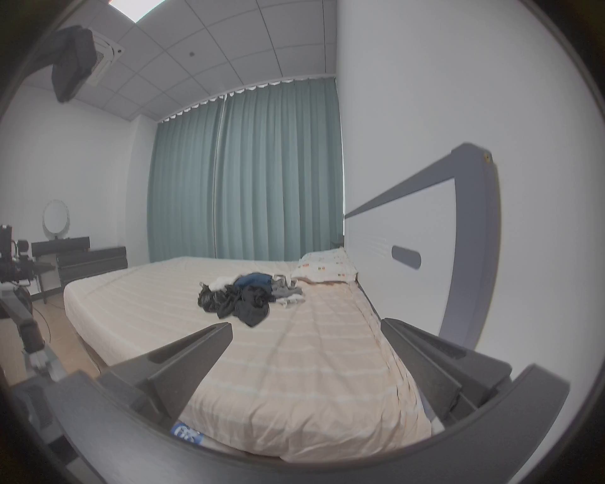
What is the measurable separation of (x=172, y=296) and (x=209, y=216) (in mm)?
1670

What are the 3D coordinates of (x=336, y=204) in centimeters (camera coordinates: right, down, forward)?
(41.5, -45.5, 189.6)

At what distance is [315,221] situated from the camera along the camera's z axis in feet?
6.395

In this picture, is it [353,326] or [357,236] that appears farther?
[357,236]

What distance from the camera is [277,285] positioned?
77.1 cm

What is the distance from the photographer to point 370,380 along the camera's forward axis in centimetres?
28.5

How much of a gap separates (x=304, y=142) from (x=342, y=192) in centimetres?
79.2

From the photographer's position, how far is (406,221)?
355 mm

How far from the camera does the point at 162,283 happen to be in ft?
2.834

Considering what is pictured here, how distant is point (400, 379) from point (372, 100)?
0.909 meters

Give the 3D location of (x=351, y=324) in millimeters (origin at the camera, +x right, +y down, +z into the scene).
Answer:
(181, 296, 541)

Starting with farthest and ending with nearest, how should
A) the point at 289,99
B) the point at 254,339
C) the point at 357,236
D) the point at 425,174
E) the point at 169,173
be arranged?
1. the point at 169,173
2. the point at 289,99
3. the point at 357,236
4. the point at 254,339
5. the point at 425,174

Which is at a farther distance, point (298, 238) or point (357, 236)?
point (298, 238)

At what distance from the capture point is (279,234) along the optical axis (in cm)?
199.9

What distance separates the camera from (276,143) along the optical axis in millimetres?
1892

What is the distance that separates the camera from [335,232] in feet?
6.355

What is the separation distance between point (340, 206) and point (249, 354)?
1782 millimetres

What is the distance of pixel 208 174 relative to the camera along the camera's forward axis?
204.4 cm

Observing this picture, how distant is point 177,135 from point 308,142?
2326 mm

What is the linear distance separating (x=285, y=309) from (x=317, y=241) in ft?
4.501

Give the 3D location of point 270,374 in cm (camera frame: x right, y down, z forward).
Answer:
(-7.4, 31.6, 32.2)

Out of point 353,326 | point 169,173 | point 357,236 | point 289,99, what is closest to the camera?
point 353,326

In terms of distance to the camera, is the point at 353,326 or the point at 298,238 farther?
the point at 298,238
